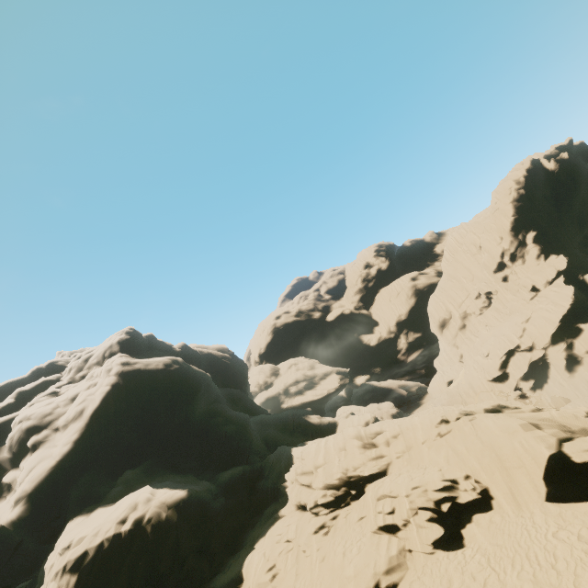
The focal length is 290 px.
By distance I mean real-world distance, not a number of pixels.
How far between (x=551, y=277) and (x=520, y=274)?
243 inches

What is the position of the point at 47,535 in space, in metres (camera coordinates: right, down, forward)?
(-19.04, 18.61, 22.69)

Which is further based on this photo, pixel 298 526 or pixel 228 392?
pixel 228 392

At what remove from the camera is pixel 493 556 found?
12.0m

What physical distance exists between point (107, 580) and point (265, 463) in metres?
17.3

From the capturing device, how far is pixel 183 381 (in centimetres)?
3912

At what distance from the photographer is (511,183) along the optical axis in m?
54.3

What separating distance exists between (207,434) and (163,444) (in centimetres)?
481

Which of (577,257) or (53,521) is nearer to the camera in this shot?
(53,521)

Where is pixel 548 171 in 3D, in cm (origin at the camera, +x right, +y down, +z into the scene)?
(4496, -2163, 5184)

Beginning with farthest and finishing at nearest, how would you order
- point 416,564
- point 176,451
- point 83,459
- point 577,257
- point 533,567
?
point 577,257, point 176,451, point 83,459, point 416,564, point 533,567

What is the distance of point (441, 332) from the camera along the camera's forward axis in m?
76.9

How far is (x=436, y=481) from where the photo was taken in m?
16.0

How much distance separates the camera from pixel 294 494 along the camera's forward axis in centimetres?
2189

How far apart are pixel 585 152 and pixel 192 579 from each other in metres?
91.9

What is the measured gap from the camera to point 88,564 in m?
18.4

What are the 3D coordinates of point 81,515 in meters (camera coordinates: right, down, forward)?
(-16.59, 17.31, 22.94)

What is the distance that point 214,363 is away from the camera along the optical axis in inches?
2477

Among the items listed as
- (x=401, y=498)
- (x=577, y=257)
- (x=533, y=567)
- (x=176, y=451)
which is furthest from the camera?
(x=577, y=257)

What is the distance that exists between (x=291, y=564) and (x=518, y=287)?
5807 centimetres

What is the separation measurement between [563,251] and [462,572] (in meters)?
57.8

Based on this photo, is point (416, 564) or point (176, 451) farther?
point (176, 451)

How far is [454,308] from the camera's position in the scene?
230 feet
